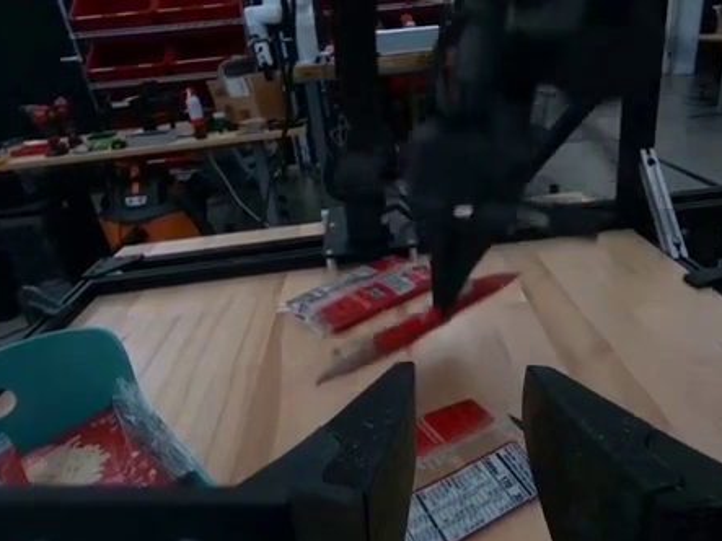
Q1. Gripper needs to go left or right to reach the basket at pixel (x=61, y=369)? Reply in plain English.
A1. I'm going with left.

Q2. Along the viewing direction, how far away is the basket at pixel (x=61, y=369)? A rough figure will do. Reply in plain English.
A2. The depth is 13 inches.

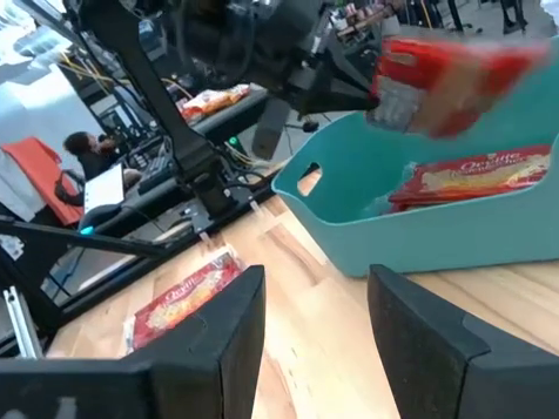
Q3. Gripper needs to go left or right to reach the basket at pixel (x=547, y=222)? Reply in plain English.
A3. I'm going with right.

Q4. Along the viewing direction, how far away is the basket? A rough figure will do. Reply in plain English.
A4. The depth is 10 inches.

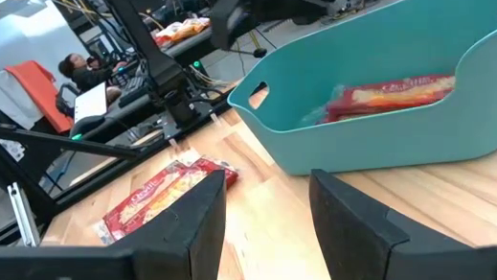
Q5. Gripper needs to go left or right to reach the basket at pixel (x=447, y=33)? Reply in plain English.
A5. I'm going with right.

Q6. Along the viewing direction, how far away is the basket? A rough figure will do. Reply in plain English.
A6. The depth is 14 inches.

